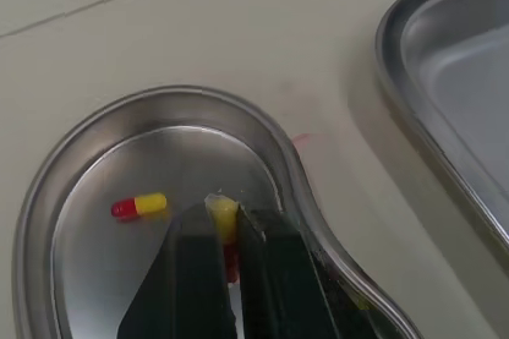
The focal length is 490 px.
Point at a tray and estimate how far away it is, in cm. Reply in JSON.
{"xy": [189, 142], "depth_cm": 21.6}
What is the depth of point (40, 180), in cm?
20.5
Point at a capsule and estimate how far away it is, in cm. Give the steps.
Position in the image: (146, 203)
Edges: (112, 211), (165, 200)
Apparent size = √((165 - 112)² + (211 - 200)²) = 54 px
Real size ≈ 2.3 cm
Distance from the camera = focal length · real size / apparent size = 490 · 2.3 / 54 = 20.9 cm
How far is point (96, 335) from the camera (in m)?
0.184
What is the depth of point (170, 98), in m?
0.218
